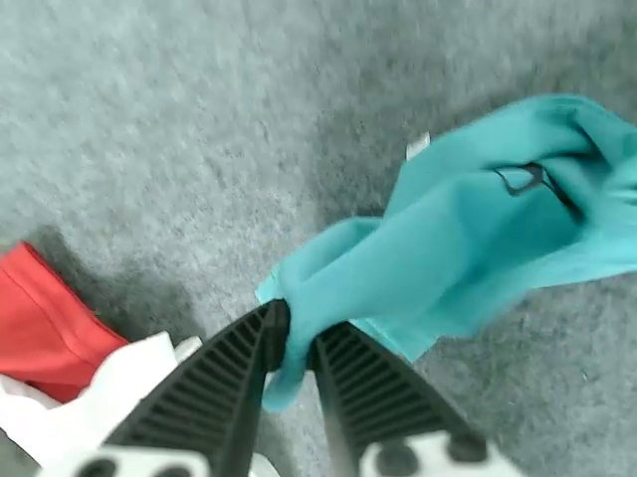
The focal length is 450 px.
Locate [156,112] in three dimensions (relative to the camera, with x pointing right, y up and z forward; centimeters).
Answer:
(-9.1, 7.2, 25.7)

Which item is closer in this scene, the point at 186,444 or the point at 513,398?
the point at 186,444

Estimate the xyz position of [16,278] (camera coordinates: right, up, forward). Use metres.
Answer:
(-0.167, -0.022, 0.250)

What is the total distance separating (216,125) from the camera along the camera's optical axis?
255mm

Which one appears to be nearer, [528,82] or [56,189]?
[528,82]

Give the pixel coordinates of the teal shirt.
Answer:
(468, 249)

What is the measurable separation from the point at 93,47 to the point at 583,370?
1.081ft

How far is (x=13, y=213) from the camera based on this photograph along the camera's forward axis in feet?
0.888

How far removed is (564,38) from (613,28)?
0.025 metres

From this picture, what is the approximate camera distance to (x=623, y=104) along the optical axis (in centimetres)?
23.4

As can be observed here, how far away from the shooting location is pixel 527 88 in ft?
0.781

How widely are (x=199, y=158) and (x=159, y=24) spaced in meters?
0.077

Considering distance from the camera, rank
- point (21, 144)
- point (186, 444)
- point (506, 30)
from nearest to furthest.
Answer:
point (186, 444)
point (506, 30)
point (21, 144)

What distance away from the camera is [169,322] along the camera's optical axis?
268mm

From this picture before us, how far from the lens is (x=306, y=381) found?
264 millimetres

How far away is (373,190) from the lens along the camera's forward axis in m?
0.250

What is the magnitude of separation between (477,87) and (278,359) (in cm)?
19.0

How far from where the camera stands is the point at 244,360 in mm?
105

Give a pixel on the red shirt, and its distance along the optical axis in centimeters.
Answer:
(45, 328), 23.4 centimeters
